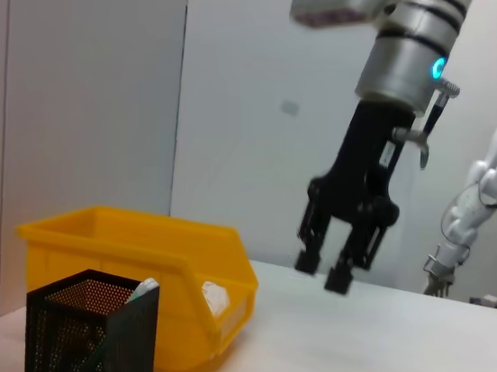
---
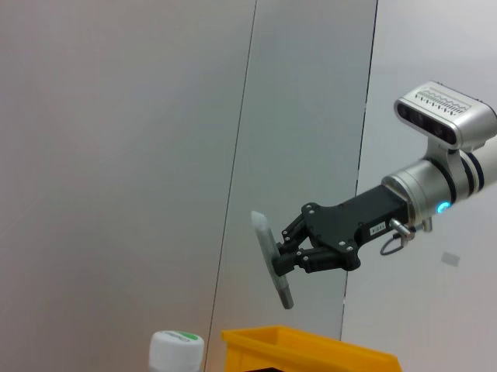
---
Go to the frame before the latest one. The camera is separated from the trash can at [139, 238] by 25.4 inches.
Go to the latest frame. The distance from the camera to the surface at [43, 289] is 19.3 inches.
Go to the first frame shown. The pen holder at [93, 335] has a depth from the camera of 15.0 inches.
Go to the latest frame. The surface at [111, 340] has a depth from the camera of 21.9 inches.
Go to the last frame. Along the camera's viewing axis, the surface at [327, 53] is 35.6 inches out.
